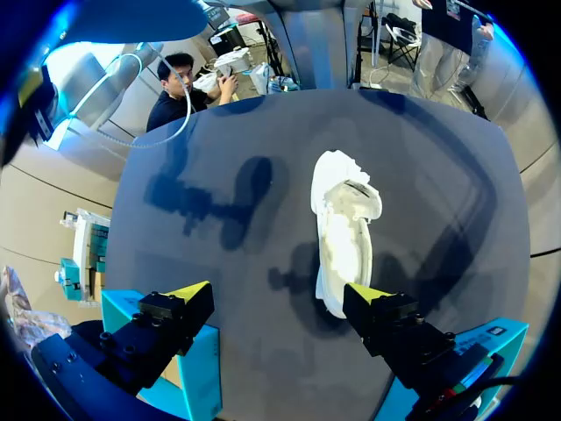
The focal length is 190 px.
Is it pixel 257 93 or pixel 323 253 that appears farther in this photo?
pixel 257 93

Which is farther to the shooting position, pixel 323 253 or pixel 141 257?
pixel 141 257

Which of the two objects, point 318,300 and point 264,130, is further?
point 264,130

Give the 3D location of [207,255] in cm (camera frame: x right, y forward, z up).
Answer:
(-16.4, 39.9, -9.4)

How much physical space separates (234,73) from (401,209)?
2.420 meters

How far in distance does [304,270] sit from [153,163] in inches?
24.61

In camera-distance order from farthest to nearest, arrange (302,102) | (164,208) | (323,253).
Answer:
1. (164,208)
2. (302,102)
3. (323,253)

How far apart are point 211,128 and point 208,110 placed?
4.10 inches

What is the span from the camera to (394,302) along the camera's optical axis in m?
0.062

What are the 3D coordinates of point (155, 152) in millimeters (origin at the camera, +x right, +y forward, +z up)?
(-471, 568, 240)

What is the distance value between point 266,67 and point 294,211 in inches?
60.59

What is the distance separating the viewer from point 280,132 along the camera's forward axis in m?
0.429

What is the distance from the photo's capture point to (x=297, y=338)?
0.306m

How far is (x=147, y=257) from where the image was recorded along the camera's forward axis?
45.5cm

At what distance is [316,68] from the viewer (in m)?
0.596

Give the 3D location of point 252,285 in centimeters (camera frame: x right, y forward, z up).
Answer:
(-5.2, 35.6, -14.3)

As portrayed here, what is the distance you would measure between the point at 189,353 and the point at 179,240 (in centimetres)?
28.5

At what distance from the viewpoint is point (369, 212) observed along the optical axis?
20.9 cm

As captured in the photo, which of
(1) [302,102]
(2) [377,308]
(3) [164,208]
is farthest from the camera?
(3) [164,208]

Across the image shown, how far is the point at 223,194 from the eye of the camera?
1.401ft

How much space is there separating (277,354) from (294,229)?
0.884ft

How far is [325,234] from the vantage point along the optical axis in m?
0.247

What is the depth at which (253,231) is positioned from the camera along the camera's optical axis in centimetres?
38.3
